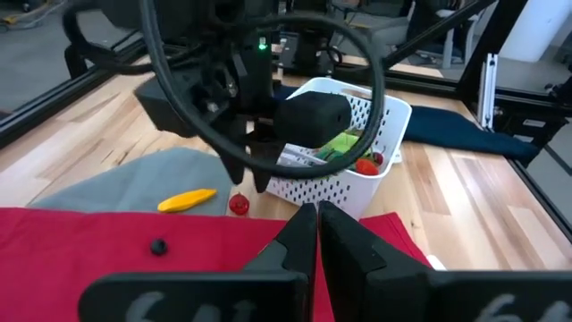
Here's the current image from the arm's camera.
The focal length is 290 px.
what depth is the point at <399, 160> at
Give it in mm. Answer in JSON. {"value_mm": 442}
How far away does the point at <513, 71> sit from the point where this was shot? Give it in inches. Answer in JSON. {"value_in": 130.1}
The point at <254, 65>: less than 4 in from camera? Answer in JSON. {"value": false}
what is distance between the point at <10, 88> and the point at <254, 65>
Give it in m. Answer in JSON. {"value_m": 2.627}
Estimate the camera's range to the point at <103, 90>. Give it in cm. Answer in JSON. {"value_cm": 49.8}
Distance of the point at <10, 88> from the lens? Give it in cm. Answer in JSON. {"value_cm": 197.7}
